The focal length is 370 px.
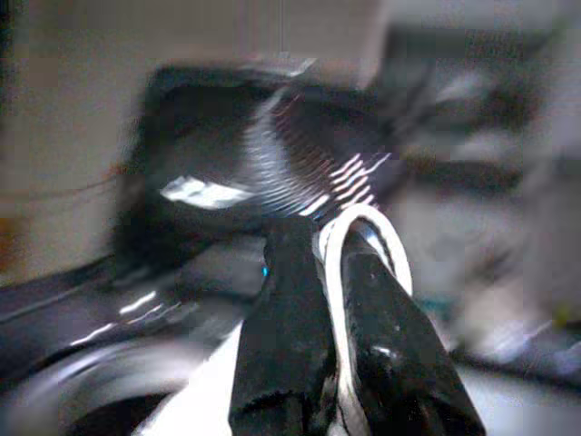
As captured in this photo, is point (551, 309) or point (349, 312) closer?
point (349, 312)

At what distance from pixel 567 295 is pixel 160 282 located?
94.1cm

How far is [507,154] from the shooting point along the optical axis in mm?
919

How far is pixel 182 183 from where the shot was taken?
0.588 m

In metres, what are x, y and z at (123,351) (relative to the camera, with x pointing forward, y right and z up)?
(0.549, -0.253, -0.208)

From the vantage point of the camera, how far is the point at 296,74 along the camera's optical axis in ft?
2.009

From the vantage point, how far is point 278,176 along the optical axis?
1.933 feet

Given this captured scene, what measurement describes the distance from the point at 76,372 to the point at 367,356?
0.566 m

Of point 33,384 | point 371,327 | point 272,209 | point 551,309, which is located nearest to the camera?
point 371,327

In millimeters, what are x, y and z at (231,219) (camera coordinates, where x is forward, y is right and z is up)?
(588, -95, -9)

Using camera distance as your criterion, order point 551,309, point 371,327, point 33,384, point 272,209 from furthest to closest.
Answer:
point 551,309 > point 272,209 > point 33,384 > point 371,327

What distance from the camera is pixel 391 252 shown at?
91 mm

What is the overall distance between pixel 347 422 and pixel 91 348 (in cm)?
56.5

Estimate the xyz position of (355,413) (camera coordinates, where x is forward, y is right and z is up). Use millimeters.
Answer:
(63, 11, -35)

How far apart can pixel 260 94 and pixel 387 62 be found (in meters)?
0.558

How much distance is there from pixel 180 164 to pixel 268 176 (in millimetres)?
142

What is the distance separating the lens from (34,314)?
46.6 cm

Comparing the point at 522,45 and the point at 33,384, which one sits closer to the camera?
the point at 33,384

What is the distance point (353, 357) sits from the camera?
6.3 centimetres

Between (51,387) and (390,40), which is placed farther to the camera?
(390,40)

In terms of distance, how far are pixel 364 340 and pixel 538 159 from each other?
1.061 metres

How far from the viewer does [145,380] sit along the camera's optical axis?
567 mm

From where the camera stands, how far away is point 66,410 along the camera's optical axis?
0.471 m
